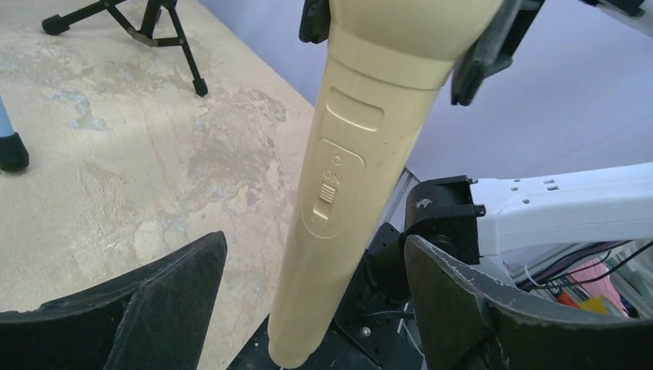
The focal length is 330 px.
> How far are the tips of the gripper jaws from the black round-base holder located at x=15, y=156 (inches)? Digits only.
9.7
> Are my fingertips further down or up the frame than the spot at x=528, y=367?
up
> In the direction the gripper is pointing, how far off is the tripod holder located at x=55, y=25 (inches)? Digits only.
11.1
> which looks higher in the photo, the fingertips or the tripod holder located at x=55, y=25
the tripod holder located at x=55, y=25
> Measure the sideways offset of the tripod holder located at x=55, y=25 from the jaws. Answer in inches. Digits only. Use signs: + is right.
-11.3
